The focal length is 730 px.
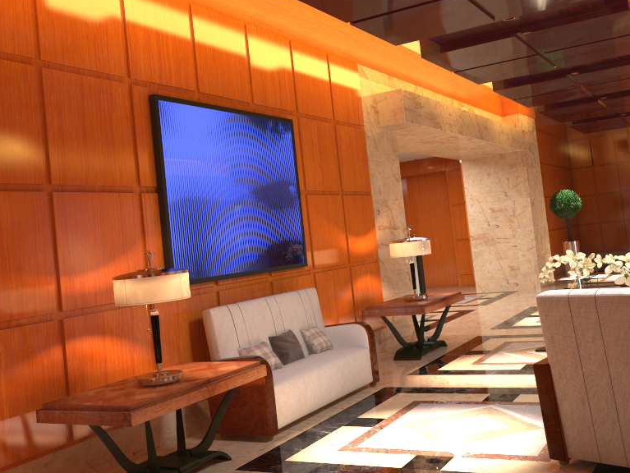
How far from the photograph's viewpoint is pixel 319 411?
5.91 m

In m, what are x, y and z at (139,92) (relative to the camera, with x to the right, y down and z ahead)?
(-1.30, -1.07, 5.35)

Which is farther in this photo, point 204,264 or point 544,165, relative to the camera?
point 544,165

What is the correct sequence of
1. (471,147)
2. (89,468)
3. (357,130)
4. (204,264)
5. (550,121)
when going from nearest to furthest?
(89,468) → (204,264) → (357,130) → (471,147) → (550,121)

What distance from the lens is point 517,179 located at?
14479 millimetres

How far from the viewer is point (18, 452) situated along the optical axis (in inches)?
166

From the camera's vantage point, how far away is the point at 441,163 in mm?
16617

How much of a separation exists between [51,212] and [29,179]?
10.1 inches

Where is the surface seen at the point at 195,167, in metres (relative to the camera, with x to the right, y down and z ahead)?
(-0.95, -0.55, 5.76)

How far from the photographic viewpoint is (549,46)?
320 inches

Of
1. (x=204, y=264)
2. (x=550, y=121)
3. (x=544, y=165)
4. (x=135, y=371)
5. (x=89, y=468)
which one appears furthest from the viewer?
(x=550, y=121)

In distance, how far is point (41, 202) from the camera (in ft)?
14.8

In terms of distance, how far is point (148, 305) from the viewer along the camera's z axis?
5269mm

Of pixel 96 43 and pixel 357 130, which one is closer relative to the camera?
pixel 96 43

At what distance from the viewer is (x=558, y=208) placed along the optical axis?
16089 millimetres

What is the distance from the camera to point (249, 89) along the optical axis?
6625 millimetres

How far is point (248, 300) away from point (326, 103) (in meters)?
2.67

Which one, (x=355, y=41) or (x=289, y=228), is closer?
(x=289, y=228)

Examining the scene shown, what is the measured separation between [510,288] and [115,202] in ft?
36.3

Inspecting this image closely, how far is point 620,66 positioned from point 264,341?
265 inches

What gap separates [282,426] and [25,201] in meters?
2.37

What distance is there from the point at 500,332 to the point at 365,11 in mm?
4661

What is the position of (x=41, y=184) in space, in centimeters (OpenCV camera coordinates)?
(-171, -33, 453)
